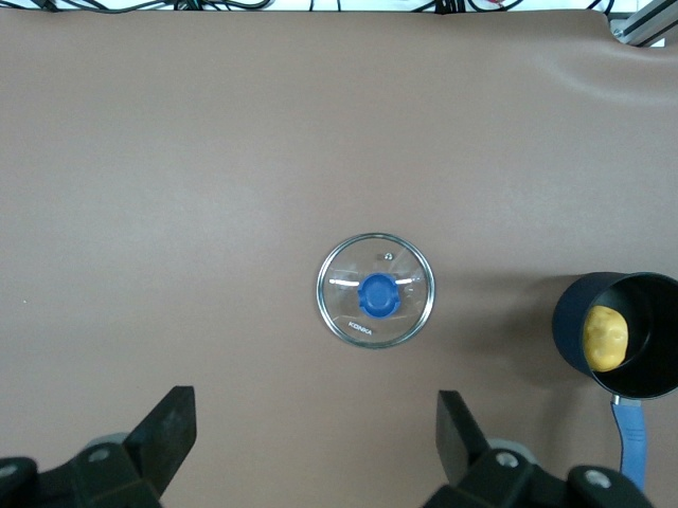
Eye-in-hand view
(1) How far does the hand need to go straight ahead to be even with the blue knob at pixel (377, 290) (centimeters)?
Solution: About 39.7 cm
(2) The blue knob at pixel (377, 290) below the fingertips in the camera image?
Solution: No
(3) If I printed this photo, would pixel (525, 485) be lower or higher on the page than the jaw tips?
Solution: Lower
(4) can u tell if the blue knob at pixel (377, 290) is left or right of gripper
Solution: Right
